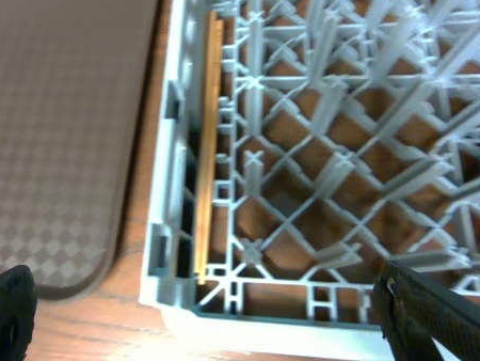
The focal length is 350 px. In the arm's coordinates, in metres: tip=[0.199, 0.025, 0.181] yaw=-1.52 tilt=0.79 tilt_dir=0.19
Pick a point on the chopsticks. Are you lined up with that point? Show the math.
Chopsticks: pixel (207, 146)
Where the gripper would land if lowered vertically: (231, 294)
Error right in the picture ≈ -0.018 m
Error up in the picture ≈ 0.119 m
Picture right, in the arm's axes = (cos(yaw), sin(yaw)) = (cos(-1.52), sin(-1.52)) = (0.051, -0.999)
Picture up, in the arm's axes = (-sin(yaw), cos(yaw)) = (0.999, 0.051)
Move = error right × picture right + error up × picture up = -0.018 × (0.051, -0.999) + 0.119 × (0.999, 0.051) = (0.118, 0.024) m
New position = tip + move = (0.199, 0.025) + (0.118, 0.024) = (0.317, 0.049) m
Distance to move = √(0.118² + 0.024²) = 0.120 m
Lined up (within 0.02 m)? 0.120 ≥ 0.02, so no
